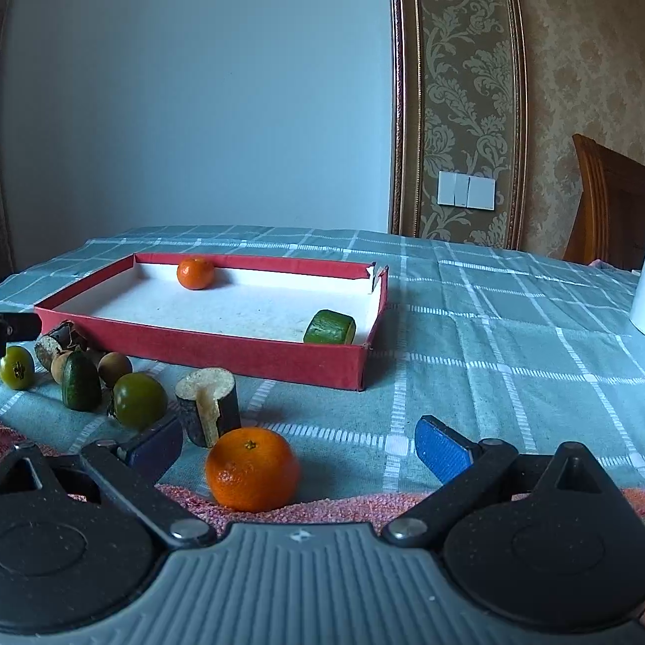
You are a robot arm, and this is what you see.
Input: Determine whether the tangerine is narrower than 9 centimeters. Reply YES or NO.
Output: YES
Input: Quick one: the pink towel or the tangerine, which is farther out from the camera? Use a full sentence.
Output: Comparing the pink towel and the tangerine, the more distant object is the tangerine.
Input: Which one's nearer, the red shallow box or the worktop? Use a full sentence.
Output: From the camera's viewpoint, the closer of the red shallow box and the worktop is the red shallow box.
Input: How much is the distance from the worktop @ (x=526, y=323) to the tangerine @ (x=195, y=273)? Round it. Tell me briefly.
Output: Straight-line distance, the worktop to the tangerine: 37 centimeters.
